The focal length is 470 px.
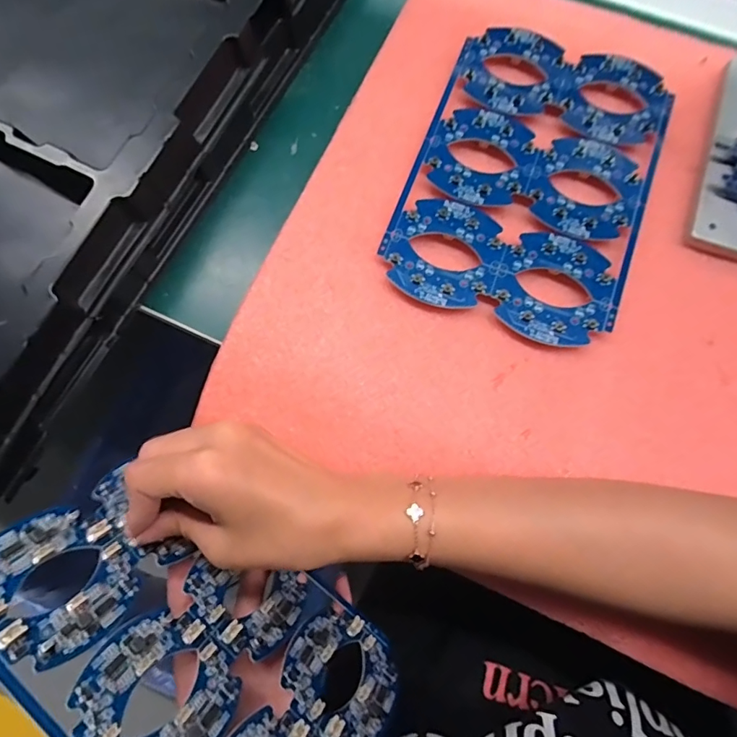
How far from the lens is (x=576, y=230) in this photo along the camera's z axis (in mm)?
280

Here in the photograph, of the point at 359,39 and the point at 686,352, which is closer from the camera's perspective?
the point at 686,352

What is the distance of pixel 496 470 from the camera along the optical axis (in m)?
0.257

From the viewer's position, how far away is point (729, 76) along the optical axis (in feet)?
1.085

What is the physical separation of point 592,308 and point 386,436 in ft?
0.449

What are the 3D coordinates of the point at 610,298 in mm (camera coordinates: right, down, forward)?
(137, -39, 268)

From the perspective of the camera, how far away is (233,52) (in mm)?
288

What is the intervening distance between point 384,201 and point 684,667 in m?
0.302

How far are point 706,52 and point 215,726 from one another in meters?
0.500

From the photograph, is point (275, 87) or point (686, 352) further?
point (275, 87)

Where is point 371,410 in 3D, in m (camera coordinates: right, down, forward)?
(0.001, 0.023, 0.267)

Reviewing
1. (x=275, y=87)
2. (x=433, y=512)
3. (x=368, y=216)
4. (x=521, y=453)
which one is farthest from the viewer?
(x=275, y=87)

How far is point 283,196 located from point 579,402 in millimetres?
230

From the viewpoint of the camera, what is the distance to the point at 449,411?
0.263 meters

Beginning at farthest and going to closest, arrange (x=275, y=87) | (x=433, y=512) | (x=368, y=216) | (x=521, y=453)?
(x=275, y=87) → (x=368, y=216) → (x=521, y=453) → (x=433, y=512)

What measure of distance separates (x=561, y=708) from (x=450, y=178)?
0.320m

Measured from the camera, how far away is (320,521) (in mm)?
220

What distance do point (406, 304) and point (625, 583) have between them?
0.568 ft

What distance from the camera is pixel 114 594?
230mm

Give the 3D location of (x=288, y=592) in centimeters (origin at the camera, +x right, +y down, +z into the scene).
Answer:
(-4.8, 13.4, 28.3)

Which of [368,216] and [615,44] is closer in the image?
[368,216]

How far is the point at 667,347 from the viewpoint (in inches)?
10.52

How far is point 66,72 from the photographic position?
12.45 inches
